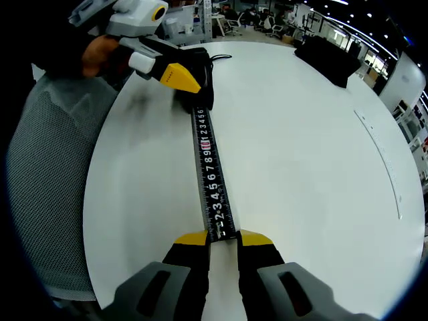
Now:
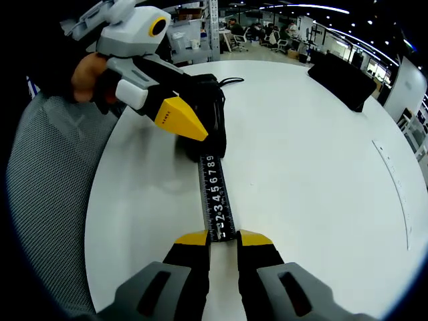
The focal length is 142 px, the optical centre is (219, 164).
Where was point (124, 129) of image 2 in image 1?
[124, 101]
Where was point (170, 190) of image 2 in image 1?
[166, 140]
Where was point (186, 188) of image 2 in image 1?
[180, 137]
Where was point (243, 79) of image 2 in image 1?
[231, 56]
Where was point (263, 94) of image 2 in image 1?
[249, 68]
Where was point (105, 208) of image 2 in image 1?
[107, 165]
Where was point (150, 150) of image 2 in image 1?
[149, 113]
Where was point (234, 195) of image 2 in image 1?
[220, 140]
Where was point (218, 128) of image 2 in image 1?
[207, 85]
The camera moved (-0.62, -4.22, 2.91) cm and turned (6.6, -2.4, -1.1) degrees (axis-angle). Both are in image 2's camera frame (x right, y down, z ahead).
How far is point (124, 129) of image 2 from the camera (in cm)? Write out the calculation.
Same point in image 1: (124, 101)
Lens distortion: too large to triangulate
Depth by eye ≈ 23.1 cm
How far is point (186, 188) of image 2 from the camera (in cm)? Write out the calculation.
Same point in image 1: (180, 137)
Lens distortion: small
With the camera's turn undone = (180, 137) rotated by (-6.6, 2.4, 1.1) degrees = (187, 153)
Shift in y = 153 - 188 = -35 px
Pixels from centre = 153 - 164 = -11 px
Depth = (focal length · move down - pixels from centre · move ahead) / shift = (142 · (-4.22) - (-11) · 2.91) / (-35) = (-599.24 - (-32.01)) / (-35) = -567.23 / (-35) = 16.2 cm
